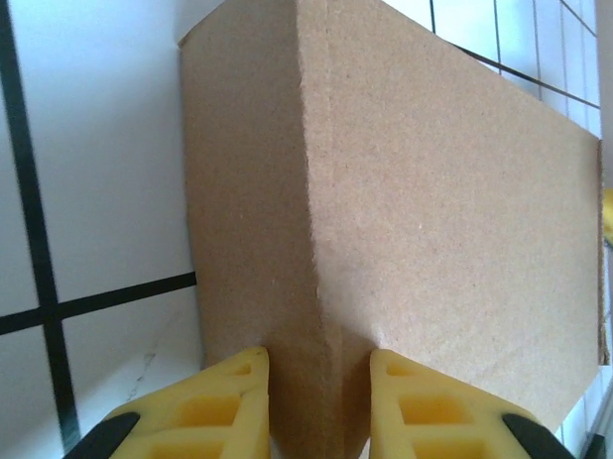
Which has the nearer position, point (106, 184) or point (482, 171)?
point (106, 184)

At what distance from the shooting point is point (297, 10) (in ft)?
0.243

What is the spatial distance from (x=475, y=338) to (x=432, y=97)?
0.080 metres

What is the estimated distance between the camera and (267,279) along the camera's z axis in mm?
86

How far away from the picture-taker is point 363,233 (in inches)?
3.54

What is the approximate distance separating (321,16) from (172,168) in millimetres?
58

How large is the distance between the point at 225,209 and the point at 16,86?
0.173 ft

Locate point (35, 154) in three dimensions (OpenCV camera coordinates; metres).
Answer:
(-0.061, -0.017, 0.088)

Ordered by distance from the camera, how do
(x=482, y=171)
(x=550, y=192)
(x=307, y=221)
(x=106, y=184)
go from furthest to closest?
(x=550, y=192) > (x=482, y=171) > (x=106, y=184) > (x=307, y=221)

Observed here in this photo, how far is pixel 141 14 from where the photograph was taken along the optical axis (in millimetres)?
105

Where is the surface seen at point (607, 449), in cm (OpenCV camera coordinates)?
(40.7, 29.7, 52.4)

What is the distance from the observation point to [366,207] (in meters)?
0.091

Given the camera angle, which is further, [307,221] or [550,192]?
[550,192]

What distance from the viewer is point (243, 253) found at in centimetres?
9.2

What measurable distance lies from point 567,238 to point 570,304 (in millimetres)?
38

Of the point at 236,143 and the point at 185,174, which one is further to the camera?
the point at 185,174

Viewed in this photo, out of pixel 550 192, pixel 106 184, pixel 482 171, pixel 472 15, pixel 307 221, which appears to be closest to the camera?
pixel 307 221

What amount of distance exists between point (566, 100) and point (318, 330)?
0.476m

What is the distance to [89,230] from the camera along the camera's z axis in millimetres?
96

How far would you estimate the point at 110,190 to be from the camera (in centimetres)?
9.9

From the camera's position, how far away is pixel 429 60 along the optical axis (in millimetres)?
111

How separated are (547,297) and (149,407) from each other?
185 mm

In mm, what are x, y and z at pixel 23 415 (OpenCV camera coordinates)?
(-62, 41, 86)
